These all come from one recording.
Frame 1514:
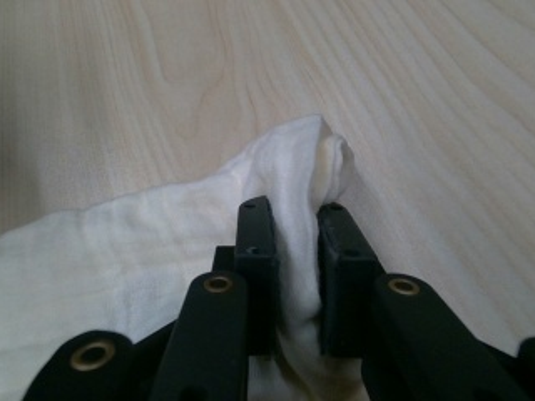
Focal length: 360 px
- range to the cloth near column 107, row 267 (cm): 9.6
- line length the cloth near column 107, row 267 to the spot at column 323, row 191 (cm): 6.1
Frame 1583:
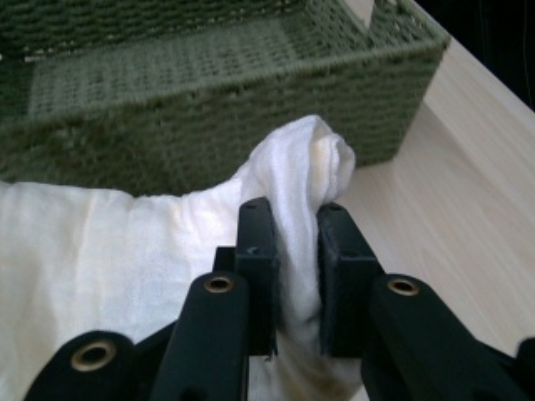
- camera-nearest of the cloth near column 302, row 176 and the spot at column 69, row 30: cloth near column 302, row 176
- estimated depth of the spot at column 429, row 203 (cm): 30.3
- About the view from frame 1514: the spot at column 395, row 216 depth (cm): 11.9
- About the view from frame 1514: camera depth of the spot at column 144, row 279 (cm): 9.4
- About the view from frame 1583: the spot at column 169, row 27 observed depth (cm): 43.3
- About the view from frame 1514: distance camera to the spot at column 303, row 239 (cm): 8.6
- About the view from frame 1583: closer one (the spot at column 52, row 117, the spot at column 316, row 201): spot at column 316, row 201
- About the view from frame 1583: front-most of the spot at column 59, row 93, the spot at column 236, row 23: spot at column 59, row 93
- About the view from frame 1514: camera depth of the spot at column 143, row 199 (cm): 10.9
